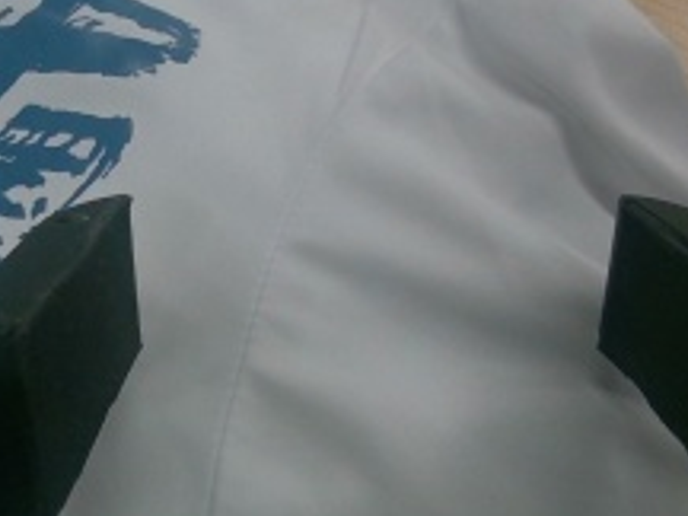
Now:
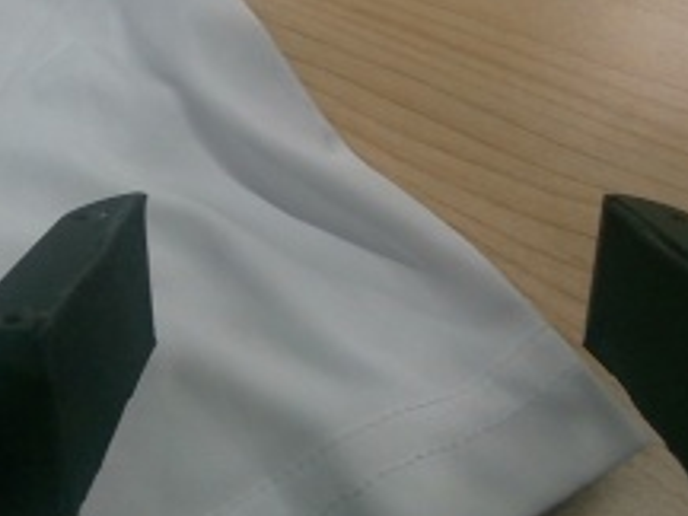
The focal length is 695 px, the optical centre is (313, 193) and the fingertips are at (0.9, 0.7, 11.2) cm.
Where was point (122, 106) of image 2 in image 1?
[487, 127]
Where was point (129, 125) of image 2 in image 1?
[495, 149]
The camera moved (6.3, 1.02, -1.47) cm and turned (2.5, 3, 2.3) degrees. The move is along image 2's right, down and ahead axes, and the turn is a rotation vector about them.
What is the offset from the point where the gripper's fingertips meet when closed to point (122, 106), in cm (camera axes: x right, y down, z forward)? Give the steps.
Match in image 1: (487, 127)
Lens distortion: small
Corrected for the turn = (487, 127) rotated by (-2.5, -3, -2.3) degrees = (446, 152)
Disparity in x = 446 - 122 = 324 px
Pixels from centre = 446 - 313 = 133 px
Depth = (focal length · move right - pixels from centre · move ahead) / disparity = (695 · 6.3 - 133 · (-1.47)) / 324 = (4378.5 - (-195.51)) / 324 = 4574.01 / 324 = 14.1 cm
Right of the camera = (x - centre x) · depth / focal length = (122 - 313) · 14.1 / 695 = -3.9 cm
Down from the camera = (y - centre y) · depth / focal length = (106 - 193) · 14.1 / 695 = -1.8 cm
Offset = (right, down, depth) - fingertips = (-3.9, -1.8, 14.1) - (0.9, 0.7, 11.2) = (-4.8, -2.5, 2.9) cm
Between the fingers? no
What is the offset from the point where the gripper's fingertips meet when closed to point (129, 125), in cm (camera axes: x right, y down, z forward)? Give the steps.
Match in image 1: (495, 149)
Lens distortion: small
Corrected for the turn = (495, 149) rotated by (-2.5, -3, -2.3) degrees = (455, 173)
Disparity in x = 455 - 129 = 326 px
Pixels from centre = 455 - 313 = 142 px
Depth = (focal length · move right - pixels from centre · move ahead) / disparity = (695 · 6.3 - 142 · (-1.47)) / 326 = (4378.5 - (-208.74)) / 326 = 4587.24 / 326 = 14.1 cm
Right of the camera = (x - centre x) · depth / focal length = (129 - 313) · 14.1 / 695 = -3.7 cm
Down from the camera = (y - centre y) · depth / focal length = (125 - 193) · 14.1 / 695 = -1.4 cm
Offset = (right, down, depth) - fingertips = (-3.7, -1.4, 14.1) - (0.9, 0.7, 11.2) = (-4.6, -2.1, 2.9) cm
Between the fingers? no
